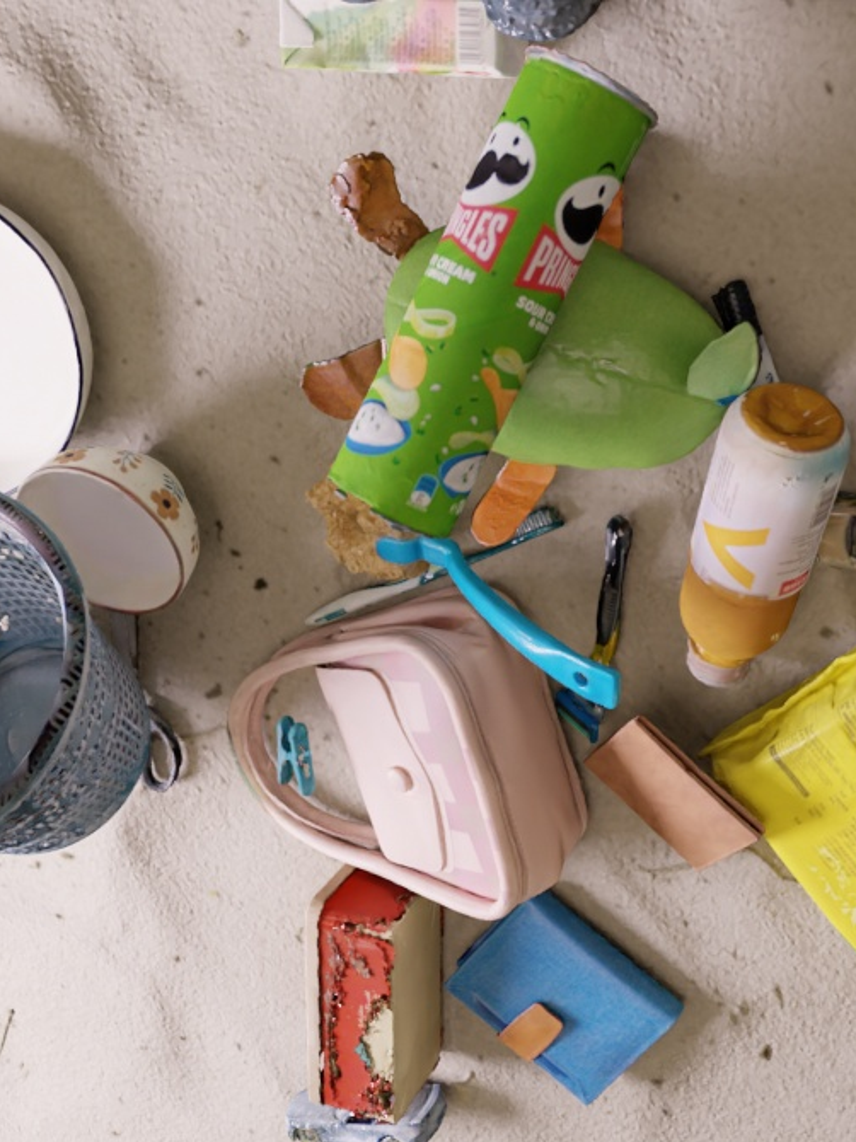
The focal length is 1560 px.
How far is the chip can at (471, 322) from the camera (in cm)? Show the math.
Edge pixels: (599, 71), (378, 518)
True span parallel to the image plane ≈ 24.5 cm
Apparent span = √((599 − 378)² + (518 − 71)²) = 499 px
Depth = focal length × true span / apparent span = 1560 × 24.5 / 499 = 76.6 cm
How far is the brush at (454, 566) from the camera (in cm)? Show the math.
Edge pixels: (316, 613), (618, 703)
True span parallel to the image plane ≈ 17.7 cm
Apparent span = √((618 − 316)² + (703 − 613)²) = 315 px
Depth = focal length × true span / apparent span = 1560 × 17.7 / 315 = 87.7 cm
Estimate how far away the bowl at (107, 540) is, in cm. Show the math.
Edge pixels: (65, 451), (172, 602)
True span parallel to the image plane ≈ 11.4 cm
Apparent span = √((172 − 65)² + (602 − 451)²) = 185 px
Depth = focal length × true span / apparent span = 1560 × 11.4 / 185 = 96.1 cm
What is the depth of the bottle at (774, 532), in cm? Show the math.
Edge pixels: (803, 385), (707, 684)
True span parallel to the image plane ≈ 17.2 cm
Apparent span = √((803 − 707)² + (684 − 385)²) = 314 px
Depth = focal length × true span / apparent span = 1560 × 17.2 / 314 = 85.5 cm
